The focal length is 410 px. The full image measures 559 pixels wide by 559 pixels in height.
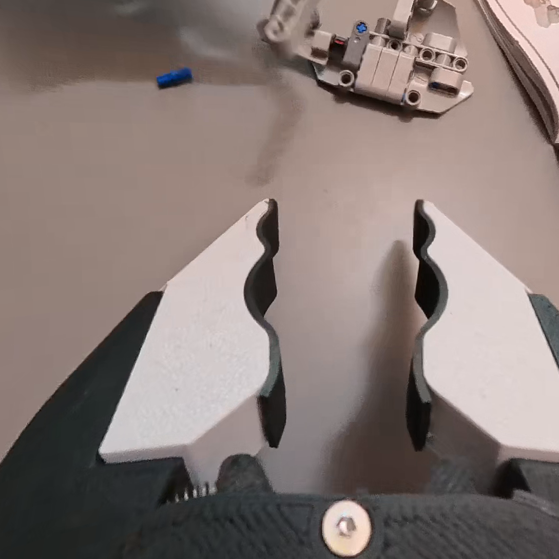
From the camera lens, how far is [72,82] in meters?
0.204

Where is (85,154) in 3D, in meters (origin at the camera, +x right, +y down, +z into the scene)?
(-0.082, -0.056, 0.192)

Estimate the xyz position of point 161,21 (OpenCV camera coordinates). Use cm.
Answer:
(-5.8, -13.3, 21.1)

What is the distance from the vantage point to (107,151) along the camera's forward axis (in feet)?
0.627

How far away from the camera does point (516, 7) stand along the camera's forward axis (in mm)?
184

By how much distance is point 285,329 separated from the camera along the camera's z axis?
0.160 metres

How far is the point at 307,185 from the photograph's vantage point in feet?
0.576

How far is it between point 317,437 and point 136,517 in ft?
0.312

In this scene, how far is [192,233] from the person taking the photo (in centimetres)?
17.5

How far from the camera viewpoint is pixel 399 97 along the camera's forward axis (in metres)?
0.172

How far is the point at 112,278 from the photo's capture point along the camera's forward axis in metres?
0.174

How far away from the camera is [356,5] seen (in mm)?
202

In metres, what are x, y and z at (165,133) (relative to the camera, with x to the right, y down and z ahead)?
(-0.049, -0.067, 0.191)
